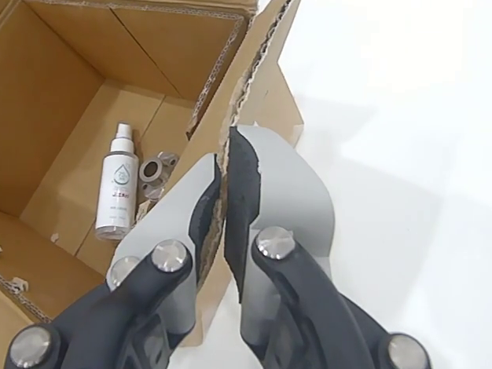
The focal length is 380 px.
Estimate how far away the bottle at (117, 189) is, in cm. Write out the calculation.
Physical size ≈ 12.8 cm
Opposite edges: (112, 239), (126, 123)
Size in pixels = √((126 − 112)² + (239 − 123)²) = 117 px
Distance = focal length × physical size / size in pixels = 380 × 12.8 / 117 = 41.6 cm
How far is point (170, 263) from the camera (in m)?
0.085
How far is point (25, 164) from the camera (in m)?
0.456
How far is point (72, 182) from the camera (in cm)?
46.5
